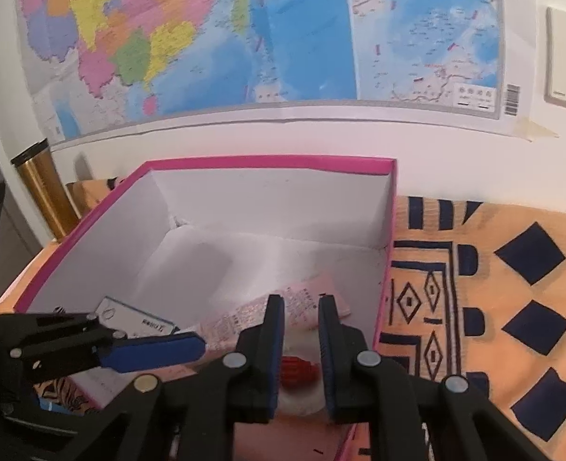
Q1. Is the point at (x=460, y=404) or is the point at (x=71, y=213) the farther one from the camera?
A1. point at (x=71, y=213)

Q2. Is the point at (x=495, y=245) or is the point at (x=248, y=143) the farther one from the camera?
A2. point at (x=248, y=143)

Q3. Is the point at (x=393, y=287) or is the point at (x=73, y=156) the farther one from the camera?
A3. point at (x=73, y=156)

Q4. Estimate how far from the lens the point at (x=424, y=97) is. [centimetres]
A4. 21.0

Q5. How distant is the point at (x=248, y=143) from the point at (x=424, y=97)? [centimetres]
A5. 19.6

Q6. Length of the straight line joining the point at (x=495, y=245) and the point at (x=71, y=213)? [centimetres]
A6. 66.2

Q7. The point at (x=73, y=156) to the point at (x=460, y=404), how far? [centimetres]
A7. 73.6

